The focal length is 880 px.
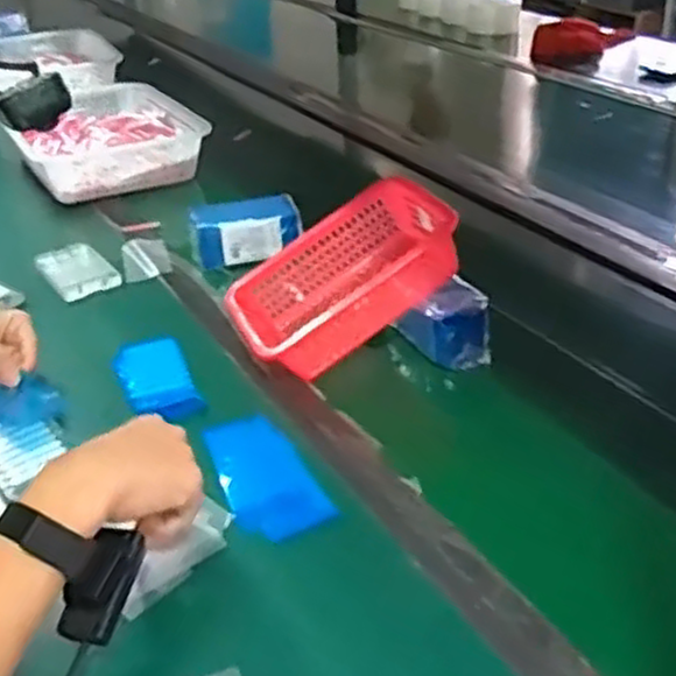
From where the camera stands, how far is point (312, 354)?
828 mm

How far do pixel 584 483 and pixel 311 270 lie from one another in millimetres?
345

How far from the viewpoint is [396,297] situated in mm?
834

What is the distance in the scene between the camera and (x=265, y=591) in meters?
0.612

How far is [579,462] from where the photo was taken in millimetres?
783

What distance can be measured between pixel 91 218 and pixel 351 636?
0.881 metres

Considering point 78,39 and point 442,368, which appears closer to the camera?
point 442,368

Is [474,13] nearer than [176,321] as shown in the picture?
No

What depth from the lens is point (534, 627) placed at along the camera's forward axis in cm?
58.7

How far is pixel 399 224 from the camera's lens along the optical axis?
92.3cm

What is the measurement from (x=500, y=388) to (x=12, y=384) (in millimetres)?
448

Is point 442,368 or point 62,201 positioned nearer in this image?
point 442,368

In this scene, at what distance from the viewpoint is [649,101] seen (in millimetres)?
1577

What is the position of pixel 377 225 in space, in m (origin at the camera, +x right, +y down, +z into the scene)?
(0.041, -0.119, 0.924)

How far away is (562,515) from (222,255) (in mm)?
495

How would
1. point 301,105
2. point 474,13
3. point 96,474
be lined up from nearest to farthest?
point 96,474 → point 301,105 → point 474,13

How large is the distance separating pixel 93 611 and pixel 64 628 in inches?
1.02

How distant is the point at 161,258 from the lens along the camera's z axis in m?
1.081

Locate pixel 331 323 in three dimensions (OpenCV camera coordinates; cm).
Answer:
(-0.6, -1.5, 82.2)

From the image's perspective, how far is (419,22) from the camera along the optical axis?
233.4cm

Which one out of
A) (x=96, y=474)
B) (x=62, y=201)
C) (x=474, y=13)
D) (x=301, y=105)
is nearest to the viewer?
(x=96, y=474)

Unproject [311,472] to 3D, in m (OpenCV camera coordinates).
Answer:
(-0.021, 0.106, 0.722)

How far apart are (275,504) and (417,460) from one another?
223 mm
